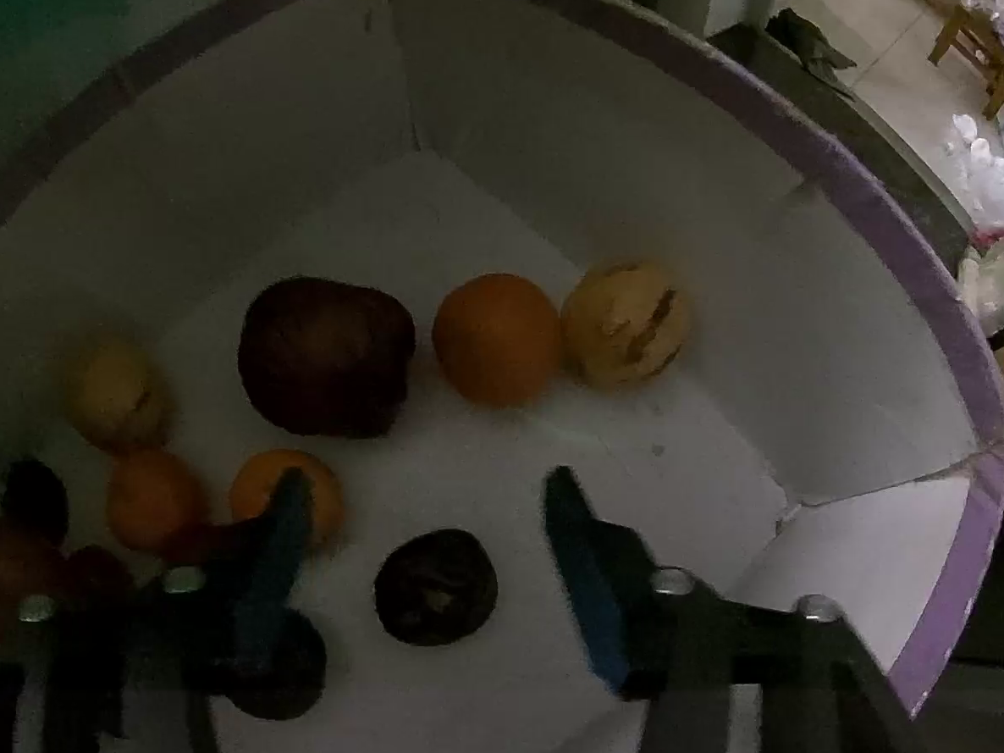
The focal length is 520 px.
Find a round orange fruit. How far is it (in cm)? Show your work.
Location: (494, 338)
Endpoints: (492, 274), (501, 408)
Apparent size = sqrt((501 - 492)^2 + (408 - 274)^2) = 134 px
True size: about 4.2 cm
Distance = focal length * true size / apparent size = 520 * 4.2 / 134 = 16.3 cm
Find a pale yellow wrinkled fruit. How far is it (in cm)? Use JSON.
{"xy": [627, 322], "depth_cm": 15.3}
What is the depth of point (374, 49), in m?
0.172
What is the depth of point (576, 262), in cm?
19.7
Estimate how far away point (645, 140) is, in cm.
13.4
